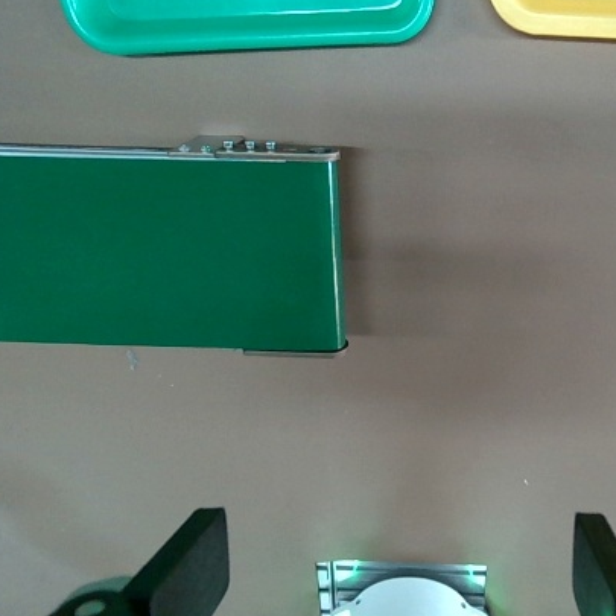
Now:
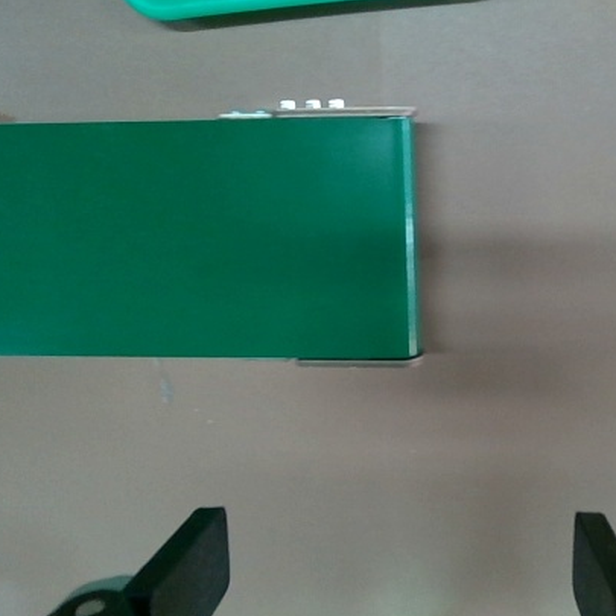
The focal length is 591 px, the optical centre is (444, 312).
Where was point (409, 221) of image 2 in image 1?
[336, 244]
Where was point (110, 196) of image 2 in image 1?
[76, 217]
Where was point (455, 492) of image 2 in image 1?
[381, 444]
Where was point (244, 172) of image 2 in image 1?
[193, 202]
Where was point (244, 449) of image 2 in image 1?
[202, 409]
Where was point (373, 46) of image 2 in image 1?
[305, 81]
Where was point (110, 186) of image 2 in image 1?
[76, 209]
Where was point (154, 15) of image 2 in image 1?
[105, 49]
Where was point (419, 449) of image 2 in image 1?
[350, 411]
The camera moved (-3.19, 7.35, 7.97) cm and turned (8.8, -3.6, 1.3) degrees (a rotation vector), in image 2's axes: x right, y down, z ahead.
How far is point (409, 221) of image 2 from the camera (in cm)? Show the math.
In image 1: (336, 244)
Lens distortion: small
Corrected for the turn = (336, 244) rotated by (-8.8, 3.6, -1.3) degrees = (374, 337)
Parallax in y = 337 - 221 = 116 px
Pixels from centre = 337 - 312 = 25 px
Depth = (focal length * move down - pixels from centre * move ahead) / parallax = (591 * 7.35 - 25 * 7.97) / 116 = (4343.85 - 199.25) / 116 = 4144.6 / 116 = 35.7 cm
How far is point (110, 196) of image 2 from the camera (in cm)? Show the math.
In image 1: (76, 217)
Lens distortion: small
Corrected for the turn = (76, 217) rotated by (-8.8, 3.6, -1.3) degrees = (129, 318)
Parallax in y = 318 - 196 = 122 px
Pixels from centre = 318 - 312 = 6 px
Depth = (focal length * move down - pixels from centre * move ahead) / parallax = (591 * 7.35 - 6 * 7.97) / 122 = (4343.85 - 47.82) / 122 = 4296.03 / 122 = 35.2 cm
